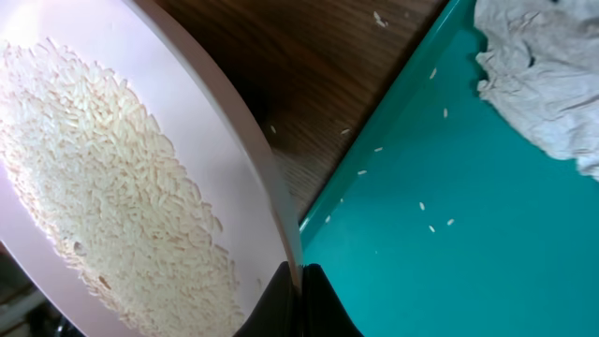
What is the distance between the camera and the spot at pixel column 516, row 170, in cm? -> Looks like 20.1 cm.
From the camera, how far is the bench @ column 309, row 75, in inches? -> I'd say 8.7 in.
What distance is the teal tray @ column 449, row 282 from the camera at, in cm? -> I'd say 24.3 cm.
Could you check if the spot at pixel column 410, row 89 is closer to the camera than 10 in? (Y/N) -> Y
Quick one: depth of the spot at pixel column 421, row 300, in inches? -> It's about 10.1 in away.
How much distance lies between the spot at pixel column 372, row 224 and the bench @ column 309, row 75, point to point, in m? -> Looks like 0.125 m.
